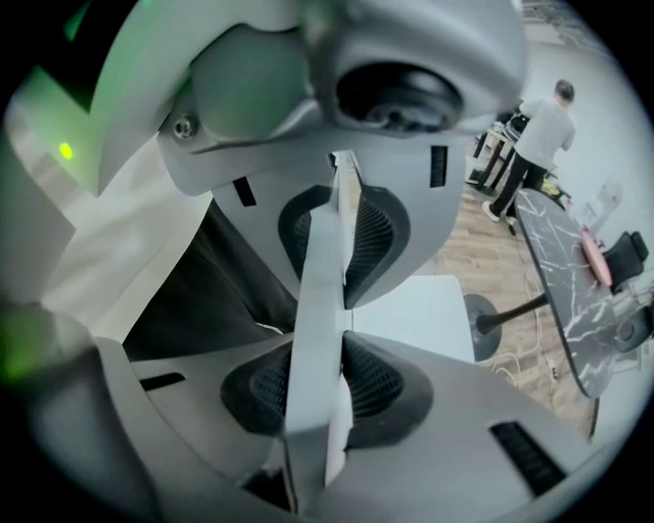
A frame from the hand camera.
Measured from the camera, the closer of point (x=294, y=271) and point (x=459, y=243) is point (x=294, y=271).
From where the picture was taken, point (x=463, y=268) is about 922 millimeters away.
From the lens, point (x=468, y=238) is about 1043 millimeters away.
